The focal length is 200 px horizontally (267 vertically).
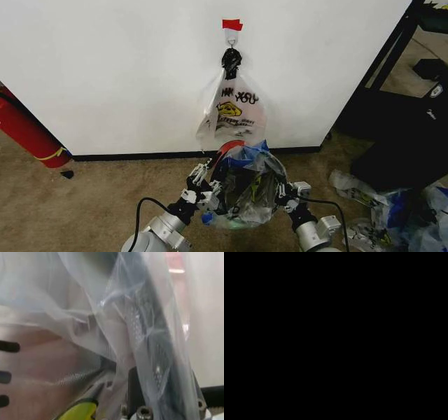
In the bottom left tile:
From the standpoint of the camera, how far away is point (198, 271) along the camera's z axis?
374 millimetres

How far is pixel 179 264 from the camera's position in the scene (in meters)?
0.32

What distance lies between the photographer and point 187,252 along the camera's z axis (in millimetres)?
367

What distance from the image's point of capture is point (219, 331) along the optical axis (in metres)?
0.41

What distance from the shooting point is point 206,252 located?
35.7 cm

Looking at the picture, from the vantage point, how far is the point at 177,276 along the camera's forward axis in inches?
12.80
